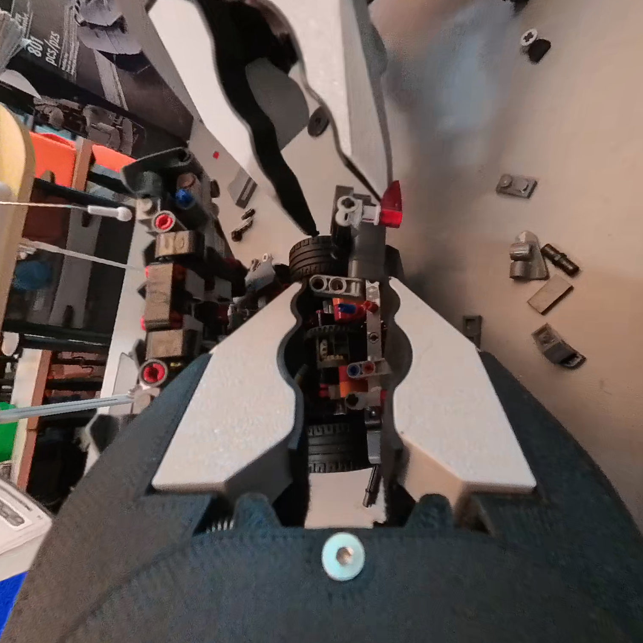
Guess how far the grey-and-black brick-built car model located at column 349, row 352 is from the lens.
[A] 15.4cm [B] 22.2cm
A
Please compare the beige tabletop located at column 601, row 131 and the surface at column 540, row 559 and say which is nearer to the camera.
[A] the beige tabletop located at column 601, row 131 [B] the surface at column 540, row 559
B
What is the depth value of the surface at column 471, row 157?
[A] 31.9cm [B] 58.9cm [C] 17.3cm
C
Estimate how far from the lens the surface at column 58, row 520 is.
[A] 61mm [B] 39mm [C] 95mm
A
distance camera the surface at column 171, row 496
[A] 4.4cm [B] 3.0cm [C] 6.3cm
C
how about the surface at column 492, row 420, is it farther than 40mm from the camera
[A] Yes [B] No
A
